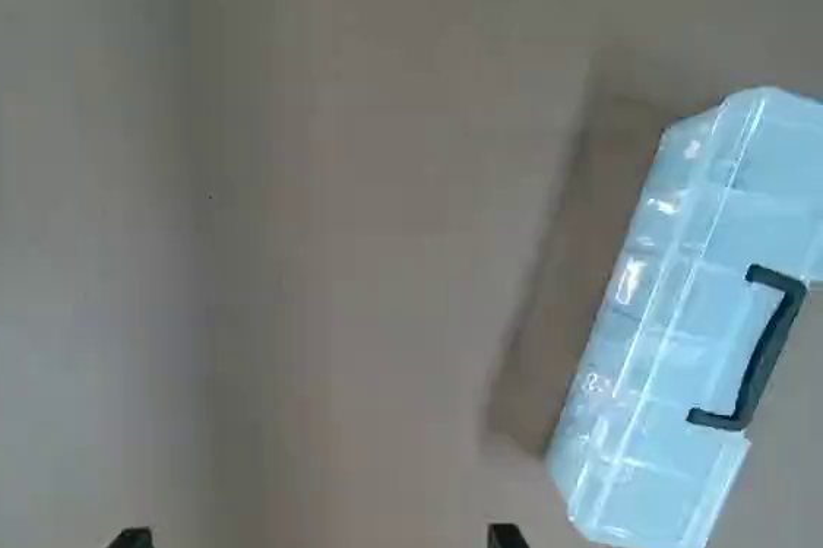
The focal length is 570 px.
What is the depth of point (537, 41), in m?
0.49
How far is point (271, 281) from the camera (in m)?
0.54
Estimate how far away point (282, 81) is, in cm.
49.7
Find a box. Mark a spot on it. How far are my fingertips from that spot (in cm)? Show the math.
Where the fingertips would meet: pixel (326, 528), depth ≈ 15.6 cm
Box: pixel (696, 320), depth ≈ 46.0 cm
Ahead = object depth − fingertip depth = 46.0 − 15.6 = 30.4 cm
Right of the fingertips ≈ 28.6 cm
Down from the fingertips ≈ -6.2 cm
Straight-line distance = √(ahead² + right² + down²) = √(30.4² + 28.6² + (-6.2)²) = 42.2 cm
